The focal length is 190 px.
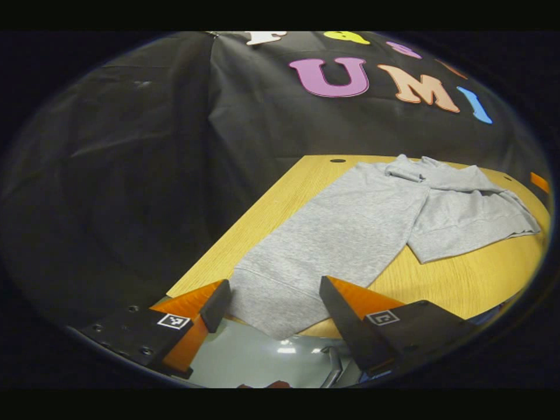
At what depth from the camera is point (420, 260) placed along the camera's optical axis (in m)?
0.166

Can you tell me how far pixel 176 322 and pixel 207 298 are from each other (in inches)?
1.59

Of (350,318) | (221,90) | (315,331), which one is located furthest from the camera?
(221,90)

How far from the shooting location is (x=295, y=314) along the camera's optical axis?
133mm

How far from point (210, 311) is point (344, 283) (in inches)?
3.75

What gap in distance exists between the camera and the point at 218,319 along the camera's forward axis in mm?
104

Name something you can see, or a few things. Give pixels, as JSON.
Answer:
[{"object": "grey garment", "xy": [459, 216]}]

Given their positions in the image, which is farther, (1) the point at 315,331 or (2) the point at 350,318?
(1) the point at 315,331

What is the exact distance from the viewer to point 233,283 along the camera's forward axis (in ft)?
0.548

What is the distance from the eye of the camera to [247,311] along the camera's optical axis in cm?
13.8

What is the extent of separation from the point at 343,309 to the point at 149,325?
107 mm

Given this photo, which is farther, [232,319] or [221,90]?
[221,90]

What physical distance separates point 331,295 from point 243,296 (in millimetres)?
81

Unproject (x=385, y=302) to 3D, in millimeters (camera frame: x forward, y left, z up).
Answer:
(86, -64, -62)

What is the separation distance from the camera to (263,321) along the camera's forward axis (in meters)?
0.130

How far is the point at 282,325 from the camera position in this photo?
0.126 meters

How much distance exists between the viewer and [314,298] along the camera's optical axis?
14.3 cm

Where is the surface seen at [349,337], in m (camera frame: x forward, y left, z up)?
(0.073, -0.039, -0.078)
